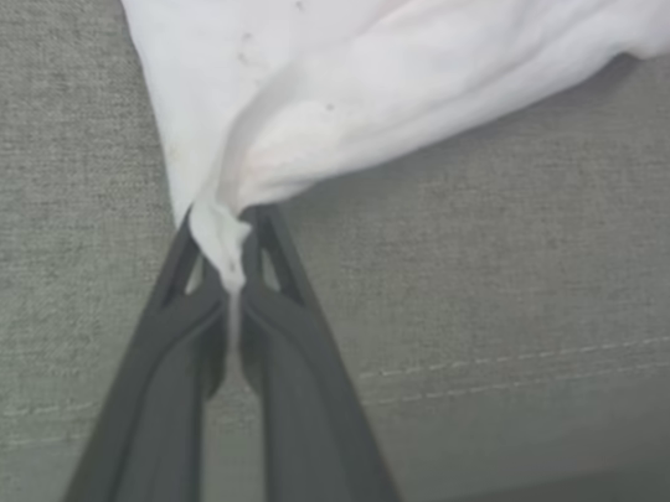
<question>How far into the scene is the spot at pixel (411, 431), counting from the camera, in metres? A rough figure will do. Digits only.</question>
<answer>0.16</answer>
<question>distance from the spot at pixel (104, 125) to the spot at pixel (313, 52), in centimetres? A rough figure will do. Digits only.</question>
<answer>5</answer>
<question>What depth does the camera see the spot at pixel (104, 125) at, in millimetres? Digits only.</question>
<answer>134</answer>
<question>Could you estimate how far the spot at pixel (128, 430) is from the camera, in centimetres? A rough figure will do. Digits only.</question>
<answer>6</answer>
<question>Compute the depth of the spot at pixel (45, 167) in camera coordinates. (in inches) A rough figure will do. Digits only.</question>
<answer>5</answer>
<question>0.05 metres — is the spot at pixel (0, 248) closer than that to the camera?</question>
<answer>no</answer>
